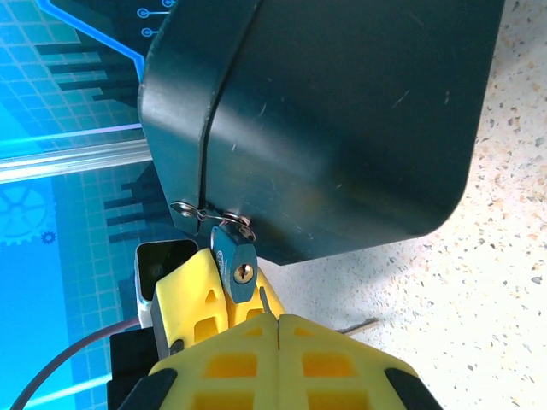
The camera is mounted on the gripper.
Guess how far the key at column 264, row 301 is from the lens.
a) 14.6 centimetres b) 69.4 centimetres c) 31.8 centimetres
a

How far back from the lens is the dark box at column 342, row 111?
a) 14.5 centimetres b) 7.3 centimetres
b

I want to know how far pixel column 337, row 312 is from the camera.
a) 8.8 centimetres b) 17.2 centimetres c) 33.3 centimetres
c

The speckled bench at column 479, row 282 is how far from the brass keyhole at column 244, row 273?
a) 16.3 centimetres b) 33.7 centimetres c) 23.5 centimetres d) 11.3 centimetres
d

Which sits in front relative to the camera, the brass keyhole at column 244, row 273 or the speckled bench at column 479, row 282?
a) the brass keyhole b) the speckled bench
a

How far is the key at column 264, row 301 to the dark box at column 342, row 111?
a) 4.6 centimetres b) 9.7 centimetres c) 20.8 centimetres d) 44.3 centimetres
b

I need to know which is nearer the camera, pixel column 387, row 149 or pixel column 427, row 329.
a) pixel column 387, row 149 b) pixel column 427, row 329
a

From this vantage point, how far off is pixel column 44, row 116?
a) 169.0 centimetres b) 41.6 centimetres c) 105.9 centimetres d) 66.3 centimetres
d

